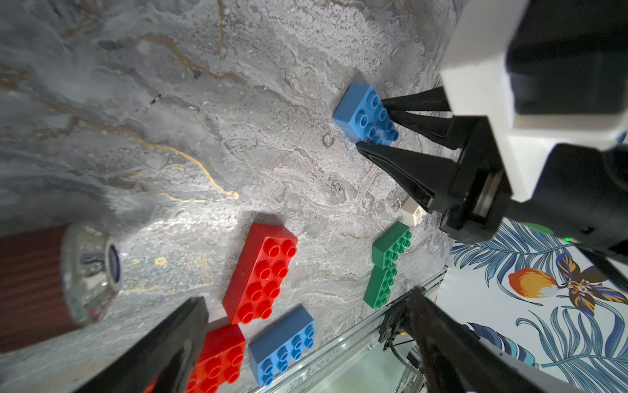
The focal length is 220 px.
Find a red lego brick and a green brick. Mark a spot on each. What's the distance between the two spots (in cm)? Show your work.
Red lego brick: pixel (269, 250), depth ≈ 14.4 cm
Green brick: pixel (391, 244), depth ≈ 29.1 cm
Offset in the image plane ≈ 13.9 cm
Depth offset = 29.1 − 14.4 = 14.7 cm
Straight-line distance = √(offset in the image plane² + depth offset²) = √(13.9² + 14.7²) = 20.2 cm
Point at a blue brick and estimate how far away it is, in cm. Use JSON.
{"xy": [278, 348], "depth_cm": 20.2}
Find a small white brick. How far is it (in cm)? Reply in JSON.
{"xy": [413, 213], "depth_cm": 30.3}
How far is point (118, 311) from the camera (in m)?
0.120
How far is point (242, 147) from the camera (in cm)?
13.4
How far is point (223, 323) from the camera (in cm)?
17.2
